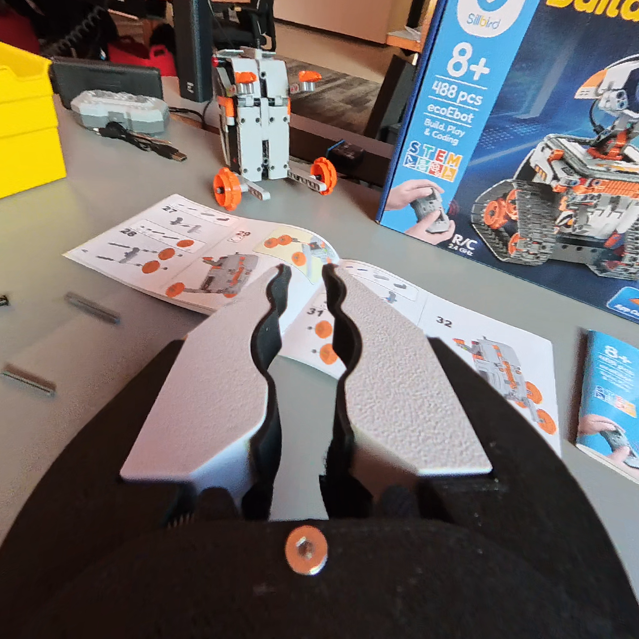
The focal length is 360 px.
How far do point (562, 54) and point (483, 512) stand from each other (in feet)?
1.013

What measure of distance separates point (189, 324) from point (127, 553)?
8.12 inches

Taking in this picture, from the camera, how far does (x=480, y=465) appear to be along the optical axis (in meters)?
0.067

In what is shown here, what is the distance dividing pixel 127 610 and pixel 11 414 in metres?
0.195

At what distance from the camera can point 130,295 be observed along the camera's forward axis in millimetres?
256

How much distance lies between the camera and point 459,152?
304mm

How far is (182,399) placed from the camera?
0.078m

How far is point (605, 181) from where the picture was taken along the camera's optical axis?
271mm

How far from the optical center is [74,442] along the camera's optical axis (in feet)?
0.228

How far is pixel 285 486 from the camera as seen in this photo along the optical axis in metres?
0.185

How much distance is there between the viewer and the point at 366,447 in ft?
0.231

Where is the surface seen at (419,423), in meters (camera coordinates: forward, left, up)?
(0.074, -0.020, -0.021)

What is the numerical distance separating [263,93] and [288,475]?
13.68 inches

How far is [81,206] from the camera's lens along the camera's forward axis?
0.320 meters

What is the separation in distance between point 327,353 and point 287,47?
5.899m

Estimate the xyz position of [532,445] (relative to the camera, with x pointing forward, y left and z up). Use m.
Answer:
(0.071, -0.040, -0.024)

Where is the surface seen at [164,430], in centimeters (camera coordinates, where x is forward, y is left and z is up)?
(7.2, 3.1, -2.2)

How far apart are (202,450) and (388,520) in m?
0.035
